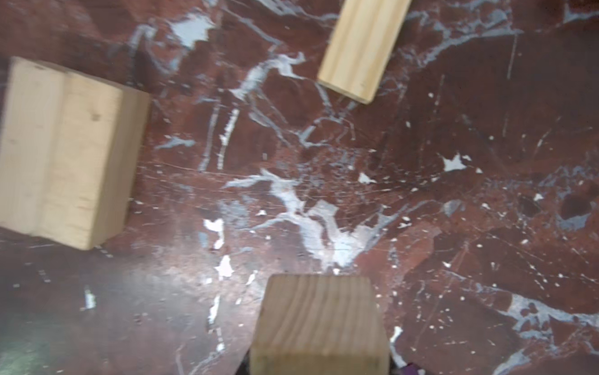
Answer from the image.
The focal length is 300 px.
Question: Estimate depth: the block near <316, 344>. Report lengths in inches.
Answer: 2.6 in.

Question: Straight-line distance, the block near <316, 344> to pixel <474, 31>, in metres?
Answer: 0.167 m.

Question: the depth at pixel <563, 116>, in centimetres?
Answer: 16.0 cm.

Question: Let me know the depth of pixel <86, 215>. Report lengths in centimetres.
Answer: 15.2 cm.

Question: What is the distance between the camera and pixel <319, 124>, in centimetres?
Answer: 16.8 cm.

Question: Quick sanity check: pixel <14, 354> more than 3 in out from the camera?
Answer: Yes.

